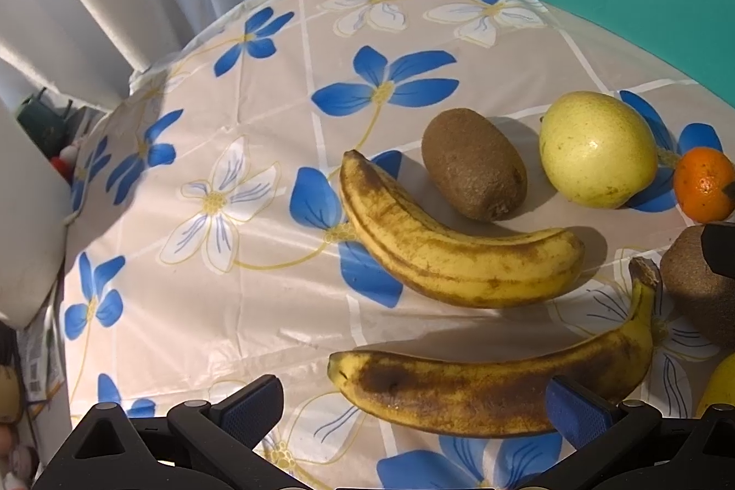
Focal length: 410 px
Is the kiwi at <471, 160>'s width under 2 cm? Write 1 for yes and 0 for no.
0

